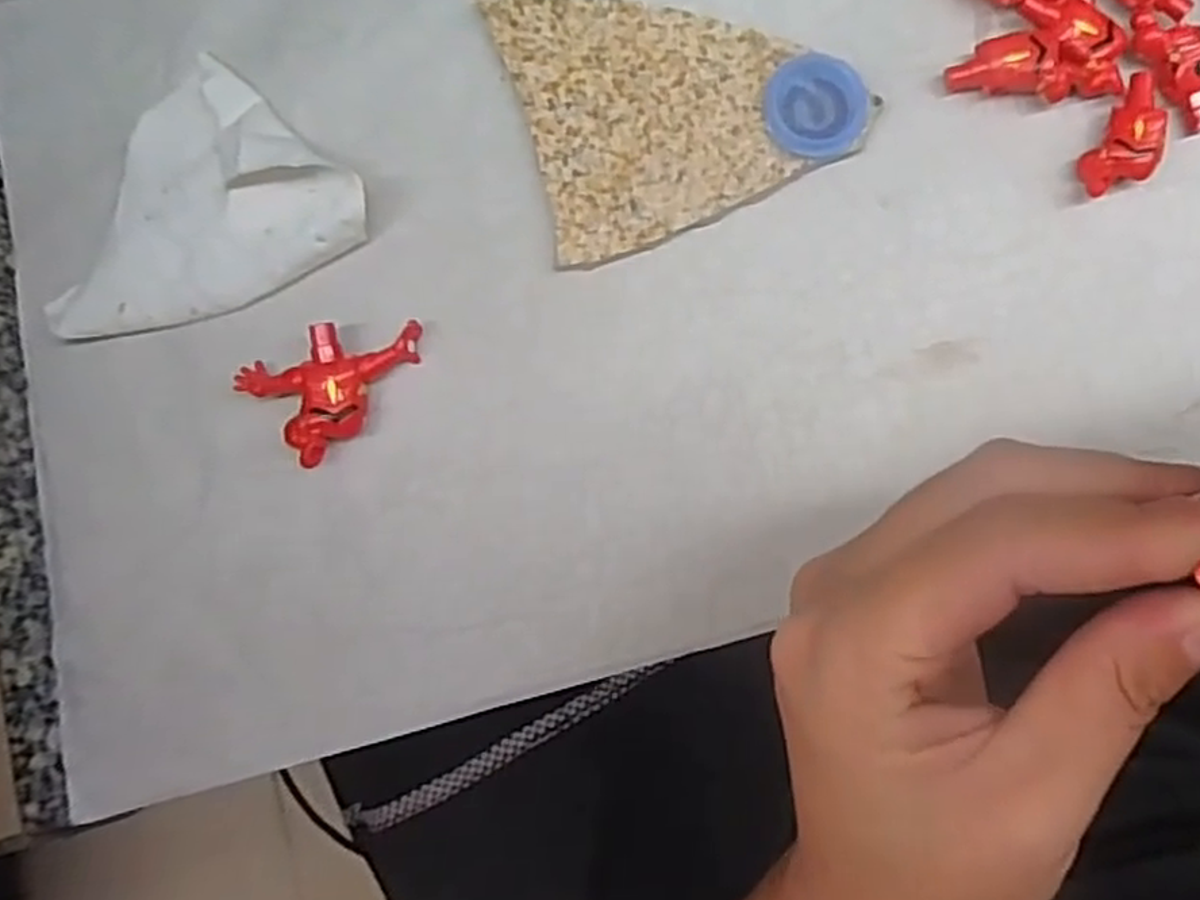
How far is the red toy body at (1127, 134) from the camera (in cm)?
26.6
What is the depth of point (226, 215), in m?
0.254
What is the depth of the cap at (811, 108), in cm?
27.0
